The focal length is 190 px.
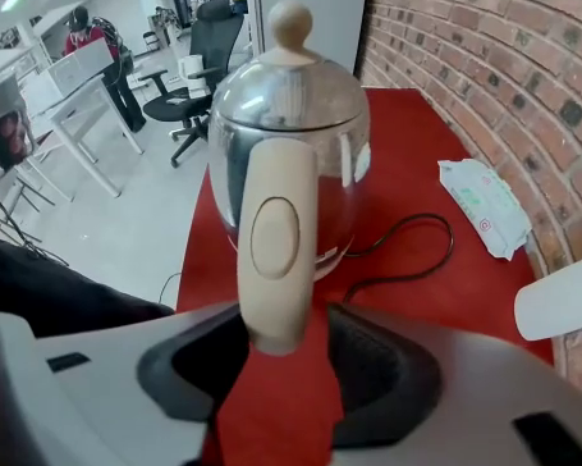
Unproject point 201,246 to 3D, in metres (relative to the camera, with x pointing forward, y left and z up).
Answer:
(0.264, 0.129, -0.021)

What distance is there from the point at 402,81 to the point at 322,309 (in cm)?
85.3

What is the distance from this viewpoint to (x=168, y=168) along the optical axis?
1.329 metres

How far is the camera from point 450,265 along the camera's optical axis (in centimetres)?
24.2

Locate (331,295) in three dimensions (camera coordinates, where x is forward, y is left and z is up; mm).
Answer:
(233, -50, -77)

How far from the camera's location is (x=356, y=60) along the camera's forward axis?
791mm

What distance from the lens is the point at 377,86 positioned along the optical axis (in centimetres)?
73.8

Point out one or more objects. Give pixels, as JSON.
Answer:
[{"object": "kettle", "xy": [291, 117]}]

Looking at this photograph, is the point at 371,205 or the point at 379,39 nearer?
the point at 371,205

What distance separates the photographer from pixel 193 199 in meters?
1.193

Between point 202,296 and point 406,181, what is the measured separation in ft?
1.234

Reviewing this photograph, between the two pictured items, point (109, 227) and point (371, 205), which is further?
point (109, 227)

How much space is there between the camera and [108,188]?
1.126 meters

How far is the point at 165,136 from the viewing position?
1523mm

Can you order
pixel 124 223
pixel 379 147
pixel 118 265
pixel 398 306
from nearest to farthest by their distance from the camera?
pixel 398 306 → pixel 379 147 → pixel 118 265 → pixel 124 223

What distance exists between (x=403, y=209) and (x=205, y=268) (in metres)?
0.313

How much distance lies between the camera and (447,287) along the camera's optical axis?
0.229 metres

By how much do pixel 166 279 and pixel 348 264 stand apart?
1072 millimetres
